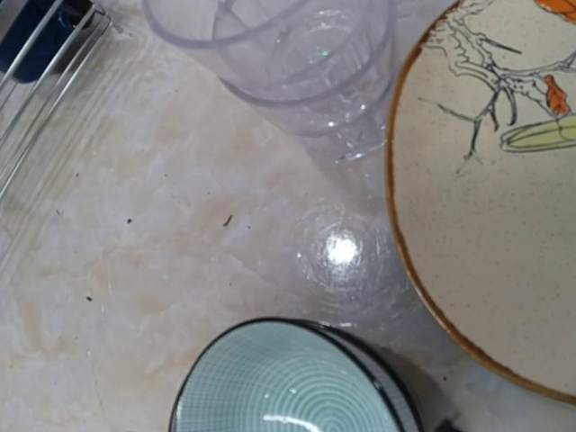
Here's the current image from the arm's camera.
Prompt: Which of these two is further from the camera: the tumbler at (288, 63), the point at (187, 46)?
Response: tumbler at (288, 63)

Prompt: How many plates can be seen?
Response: There is one plate.

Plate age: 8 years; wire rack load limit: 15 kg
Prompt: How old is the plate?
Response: 8 years

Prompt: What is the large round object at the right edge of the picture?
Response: A decorated plate

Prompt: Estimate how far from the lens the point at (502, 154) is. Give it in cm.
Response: 18.2

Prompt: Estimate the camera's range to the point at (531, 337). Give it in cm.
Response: 15.1

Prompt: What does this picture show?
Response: Dishes on a shiny, marbled surface, including a decorated plate, clear plastic cups and pale green bowls with dark rims, with part of a wire rack in the corner.

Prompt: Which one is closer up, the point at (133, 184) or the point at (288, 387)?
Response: point at (288, 387)

